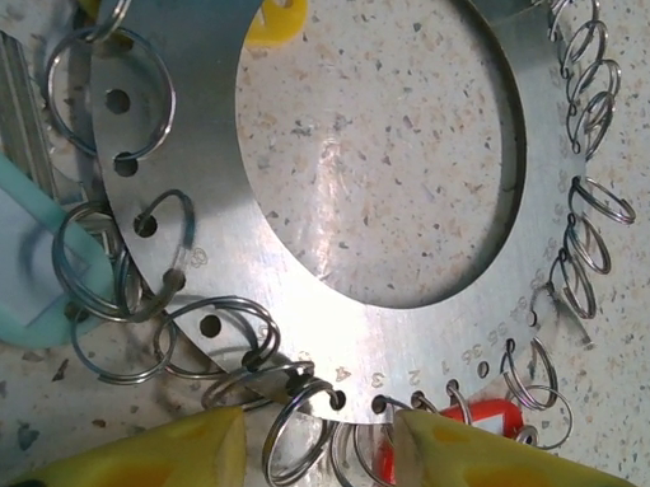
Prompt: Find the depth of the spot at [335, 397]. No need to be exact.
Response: 11 centimetres or so.

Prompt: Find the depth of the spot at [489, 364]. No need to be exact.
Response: 13 centimetres or so.

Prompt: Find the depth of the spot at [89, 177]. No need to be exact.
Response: 9 centimetres or so.

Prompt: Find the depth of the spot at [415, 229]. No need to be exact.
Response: 13 centimetres or so.

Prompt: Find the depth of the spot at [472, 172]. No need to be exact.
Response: 14 centimetres or so.

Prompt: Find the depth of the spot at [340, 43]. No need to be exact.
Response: 12 centimetres or so.

